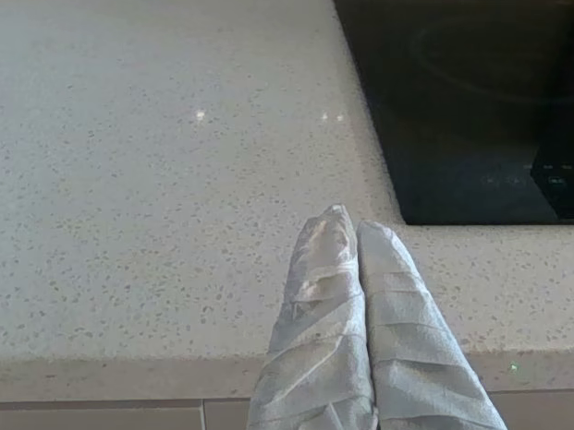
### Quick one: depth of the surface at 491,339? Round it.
It's roughly 12 inches from the lens.

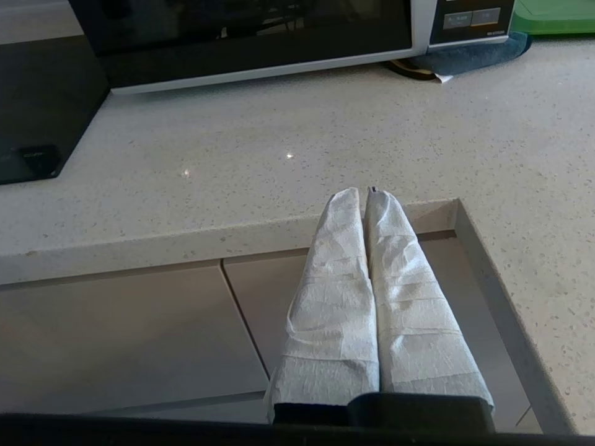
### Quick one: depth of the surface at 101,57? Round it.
It's roughly 18 inches from the lens.

